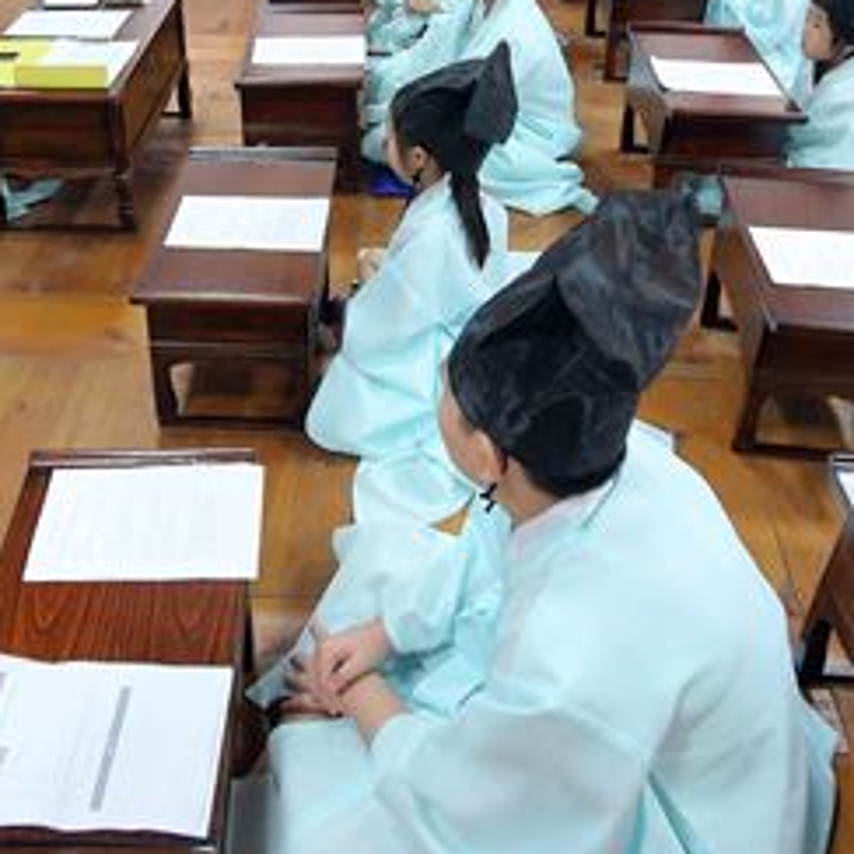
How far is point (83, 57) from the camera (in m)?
3.865
